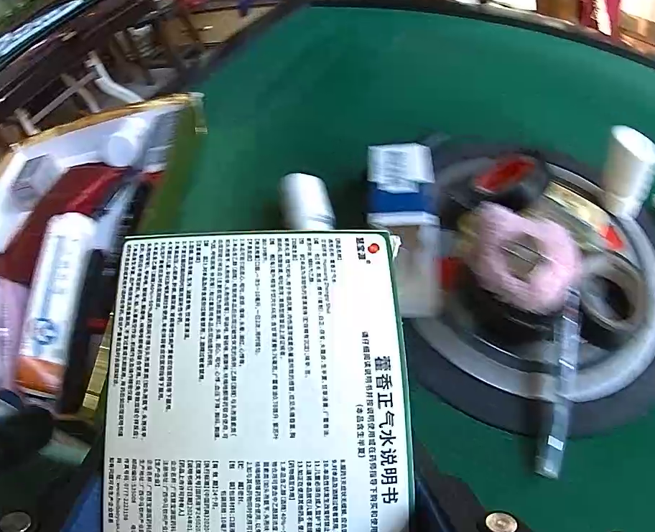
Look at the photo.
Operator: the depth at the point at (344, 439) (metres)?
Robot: approx. 0.086 metres
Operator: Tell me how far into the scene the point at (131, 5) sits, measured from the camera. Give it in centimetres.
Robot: approx. 142.0 centimetres
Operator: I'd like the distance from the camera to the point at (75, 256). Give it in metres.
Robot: approx. 0.276 metres
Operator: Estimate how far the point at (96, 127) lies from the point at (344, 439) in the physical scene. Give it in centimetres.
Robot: approx. 42.4 centimetres
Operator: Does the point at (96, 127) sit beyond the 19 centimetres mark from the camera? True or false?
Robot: true
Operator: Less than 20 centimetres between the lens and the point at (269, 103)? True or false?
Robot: false
